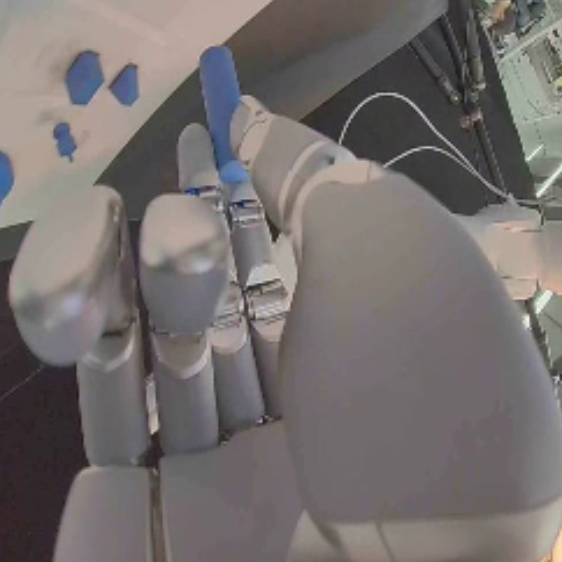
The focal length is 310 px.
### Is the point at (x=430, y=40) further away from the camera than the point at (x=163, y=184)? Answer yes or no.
Yes.

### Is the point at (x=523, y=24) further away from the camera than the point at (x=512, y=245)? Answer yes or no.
Yes.

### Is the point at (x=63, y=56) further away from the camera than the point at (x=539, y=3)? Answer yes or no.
No.

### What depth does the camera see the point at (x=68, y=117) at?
Approx. 19.2 centimetres.

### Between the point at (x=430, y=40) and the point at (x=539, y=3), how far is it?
Approx. 317.6 centimetres.

